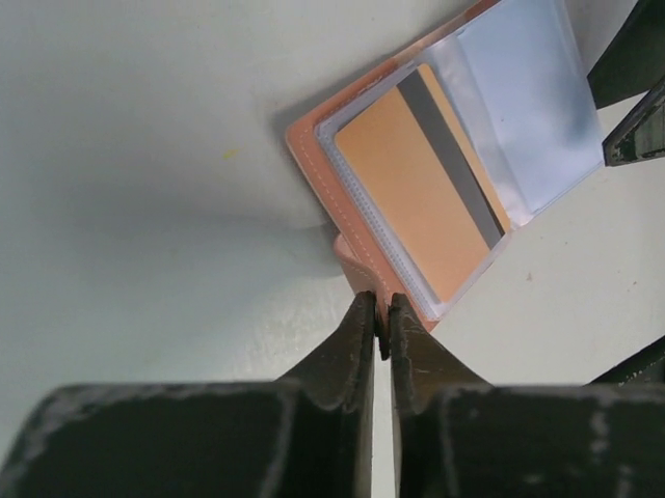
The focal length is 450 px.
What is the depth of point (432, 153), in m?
0.179
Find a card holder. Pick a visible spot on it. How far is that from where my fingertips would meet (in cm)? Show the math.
Where the fingertips would meet: at (383, 303), depth ≈ 14.9 cm
Card holder: at (439, 155), depth ≈ 18.1 cm
Ahead = object depth − fingertip depth = 18.1 − 14.9 = 3.2 cm
Right of the fingertips ≈ 2.2 cm
Down from the fingertips ≈ -5.6 cm
Distance = √(ahead² + right² + down²) = √(3.2² + 2.2² + (-5.6)²) = 6.8 cm
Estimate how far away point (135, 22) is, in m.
0.128
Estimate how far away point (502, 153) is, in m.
0.202
